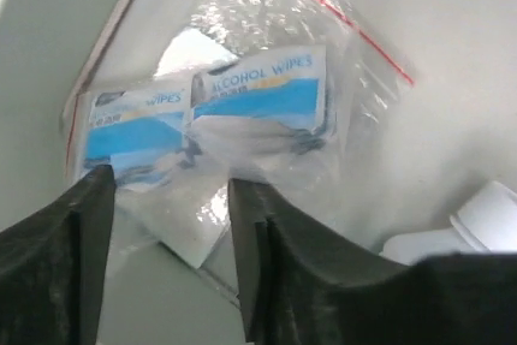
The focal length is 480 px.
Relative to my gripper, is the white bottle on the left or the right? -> right
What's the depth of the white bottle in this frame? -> 142 mm
